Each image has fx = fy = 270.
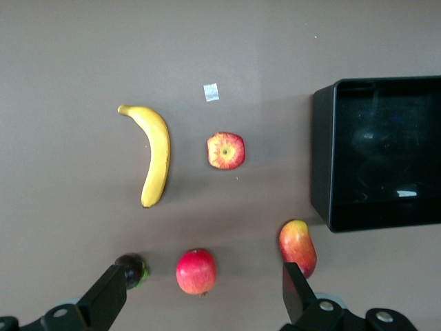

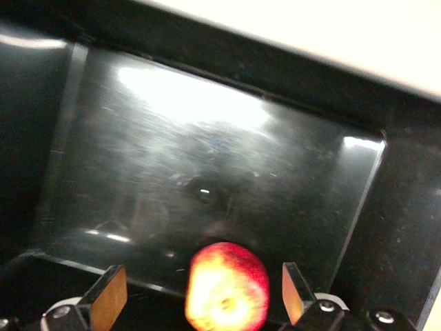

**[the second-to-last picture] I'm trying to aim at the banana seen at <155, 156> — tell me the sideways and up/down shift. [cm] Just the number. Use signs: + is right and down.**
-10.7, -5.7

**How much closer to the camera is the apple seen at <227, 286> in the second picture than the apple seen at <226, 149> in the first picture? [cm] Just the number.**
24.1

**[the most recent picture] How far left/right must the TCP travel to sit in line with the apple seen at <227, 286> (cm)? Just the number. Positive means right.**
+1.4

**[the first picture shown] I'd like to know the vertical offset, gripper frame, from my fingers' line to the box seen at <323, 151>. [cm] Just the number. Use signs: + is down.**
-6.6

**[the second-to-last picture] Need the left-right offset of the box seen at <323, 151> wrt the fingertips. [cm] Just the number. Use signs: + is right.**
+17.8

